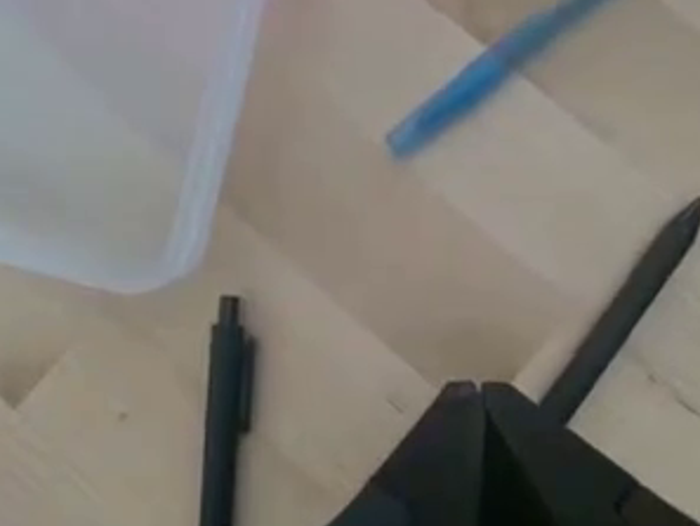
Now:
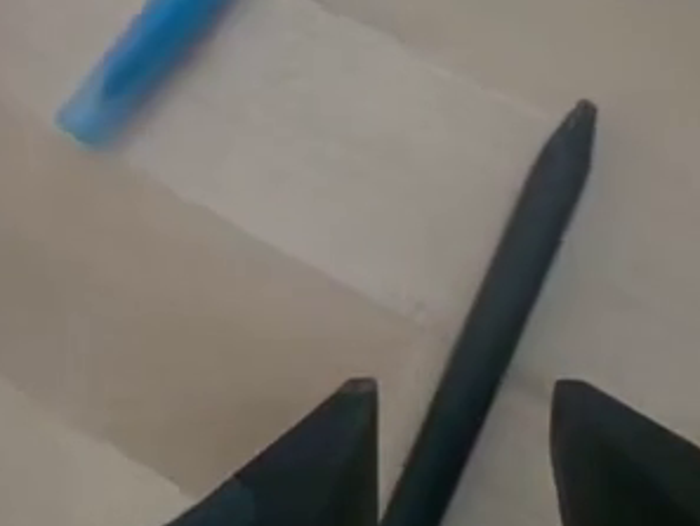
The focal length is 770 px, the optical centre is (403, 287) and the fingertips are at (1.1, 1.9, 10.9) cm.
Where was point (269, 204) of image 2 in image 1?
[499, 216]
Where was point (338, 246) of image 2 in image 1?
[535, 250]
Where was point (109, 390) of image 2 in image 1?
[381, 305]
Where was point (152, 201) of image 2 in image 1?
[430, 200]
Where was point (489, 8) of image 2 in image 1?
[653, 127]
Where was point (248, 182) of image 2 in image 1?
[490, 201]
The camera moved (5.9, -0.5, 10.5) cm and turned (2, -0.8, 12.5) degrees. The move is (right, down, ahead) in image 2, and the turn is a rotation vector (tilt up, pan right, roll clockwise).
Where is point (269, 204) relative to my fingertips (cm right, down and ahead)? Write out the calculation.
In image 1: (499, 216)
Lens distortion: small
With the camera's turn undone = (499, 216) rotated by (-2, 0.8, -12.5) degrees = (495, 223)
Shift in x = 495 - 269 = 226 px
Pixels from centre = 495 - 403 = 92 px
Depth = (focal length × move right - pixels from centre × move ahead) / shift = (770 × 5.9 - 92 × 10.5) / 226 = (4543 - 966) / 226 = 3577 / 226 = 15.8 cm
Right of the camera = (x - centre x) × depth / focal length = (269 - 403) × 15.8 / 770 = -2.7 cm
Down from the camera = (y - centre y) × depth / focal length = (204 - 287) × 15.8 / 770 = -1.7 cm
From the fingertips = (right, down, depth) - fingertips = (-2.7, -1.7, 15.8) - (1.1, 1.9, 10.9) = (-3.8, -3.6, 4.9) cm
Would the fingertips close on that exact spot? no
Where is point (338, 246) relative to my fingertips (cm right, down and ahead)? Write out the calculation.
In image 1: (535, 250)
Lens distortion: small
With the camera's turn undone = (535, 250) rotated by (-2, 0.8, -12.5) degrees = (538, 248)
Shift in x = 538 - 338 = 200 px
Pixels from centre = 538 - 403 = 135 px
Depth = (focal length × move right - pixels from centre × move ahead) / shift = (770 × 5.9 - 135 × 10.5) / 200 = (4543 - 1417.5) / 200 = 3125.5 / 200 = 15.6 cm
Right of the camera = (x - centre x) × depth / focal length = (338 - 403) × 15.6 / 770 = -1.3 cm
Down from the camera = (y - centre y) × depth / focal length = (246 - 287) × 15.6 / 770 = -0.8 cm
From the fingertips = (right, down, depth) - fingertips = (-1.3, -0.8, 15.6) - (1.1, 1.9, 10.9) = (-2.4, -2.7, 4.7) cm
Would the fingertips close on that exact spot? no
